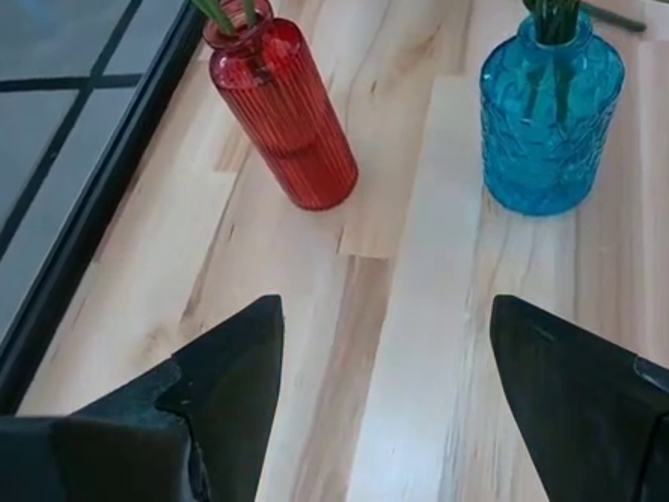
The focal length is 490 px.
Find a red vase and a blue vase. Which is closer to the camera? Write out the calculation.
Red vase: pixel (285, 112), depth ≈ 25.6 cm
Blue vase: pixel (549, 101), depth ≈ 21.7 cm
Compare the depths: 21.7 < 25.6
Answer: blue vase
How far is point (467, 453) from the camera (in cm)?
23.6
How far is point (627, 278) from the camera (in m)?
0.254
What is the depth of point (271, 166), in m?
0.297
